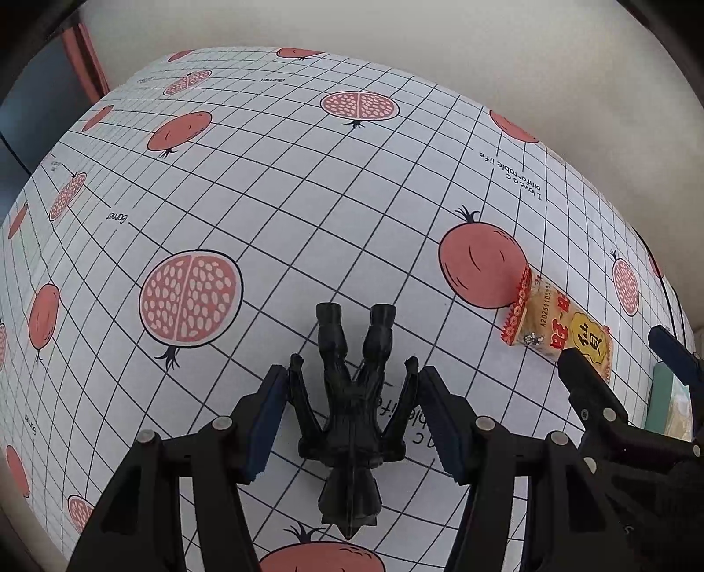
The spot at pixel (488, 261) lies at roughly 15.7 centimeters from the camera.
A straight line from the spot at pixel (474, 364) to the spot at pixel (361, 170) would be 14.4 centimeters long.
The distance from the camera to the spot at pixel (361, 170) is 17.1 centimeters.
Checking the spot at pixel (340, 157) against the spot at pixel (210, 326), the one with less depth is the spot at pixel (210, 326).
